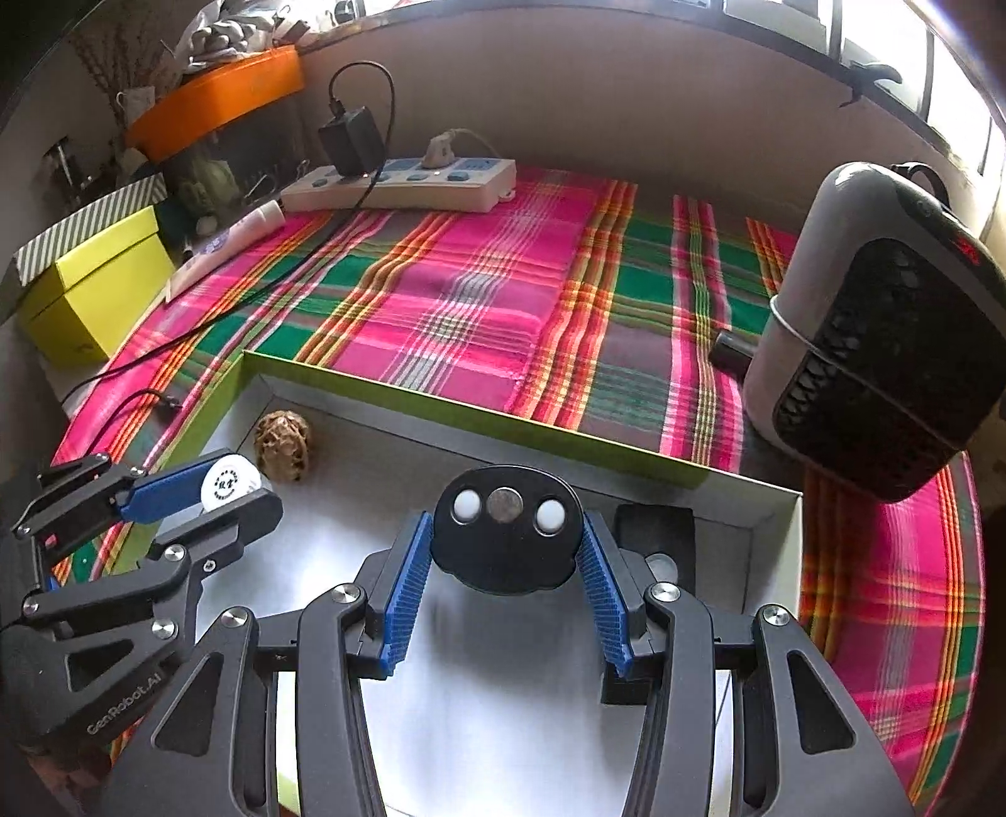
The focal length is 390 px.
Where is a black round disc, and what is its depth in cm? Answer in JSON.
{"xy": [501, 551], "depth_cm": 10.8}
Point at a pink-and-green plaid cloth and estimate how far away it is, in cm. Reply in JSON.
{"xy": [578, 305], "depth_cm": 20.5}
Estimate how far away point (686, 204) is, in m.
0.290
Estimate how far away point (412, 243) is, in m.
0.256
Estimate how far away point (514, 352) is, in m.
0.186
